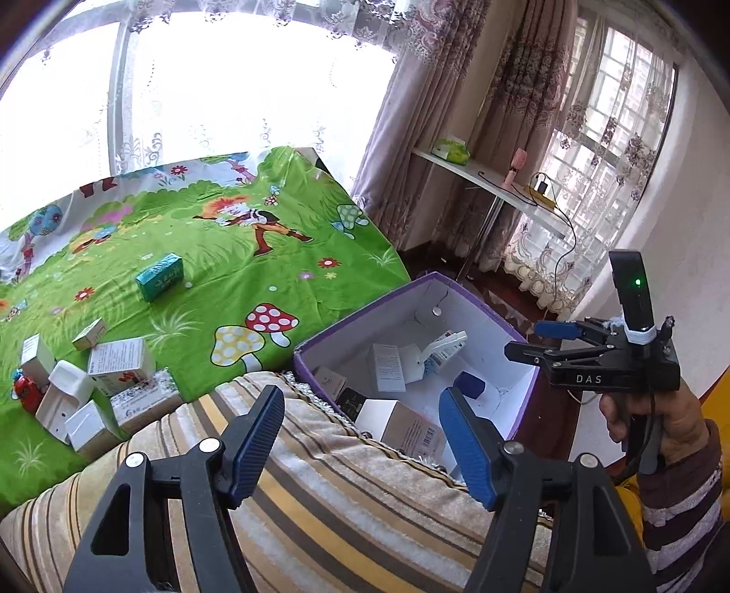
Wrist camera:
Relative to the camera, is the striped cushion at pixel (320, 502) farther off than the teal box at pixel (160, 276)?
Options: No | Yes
No
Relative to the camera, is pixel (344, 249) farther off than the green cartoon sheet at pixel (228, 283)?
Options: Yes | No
Yes
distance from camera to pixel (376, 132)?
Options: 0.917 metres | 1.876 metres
0.917 metres
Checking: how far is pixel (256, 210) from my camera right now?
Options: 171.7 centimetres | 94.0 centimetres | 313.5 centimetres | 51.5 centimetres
51.5 centimetres
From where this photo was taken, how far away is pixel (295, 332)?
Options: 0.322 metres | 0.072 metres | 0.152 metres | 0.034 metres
0.322 metres
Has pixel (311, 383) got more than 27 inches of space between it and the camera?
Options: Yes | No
No
